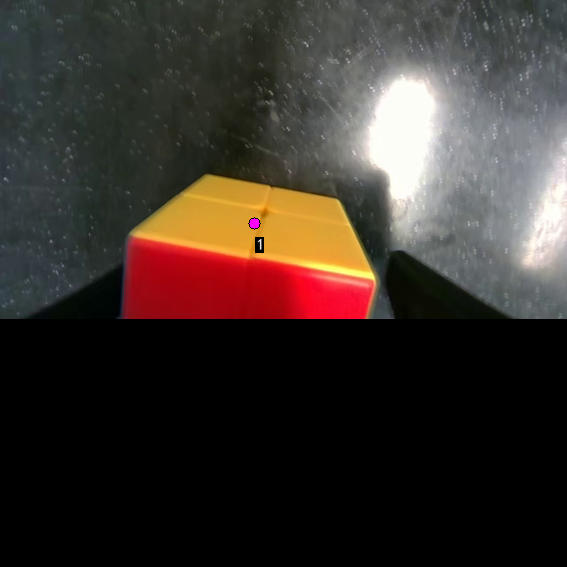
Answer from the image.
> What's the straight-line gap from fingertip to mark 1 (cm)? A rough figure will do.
3 centimetres
